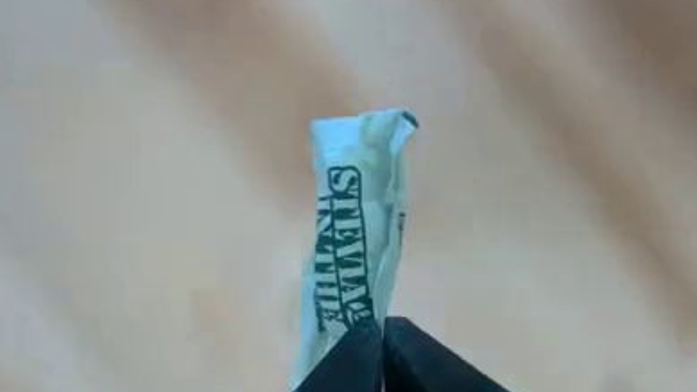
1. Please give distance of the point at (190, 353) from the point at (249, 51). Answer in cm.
9.9 centimeters
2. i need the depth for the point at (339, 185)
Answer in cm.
11.6 centimeters
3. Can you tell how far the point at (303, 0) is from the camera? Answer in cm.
16.5 centimeters
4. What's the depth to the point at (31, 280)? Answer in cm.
20.0 centimeters
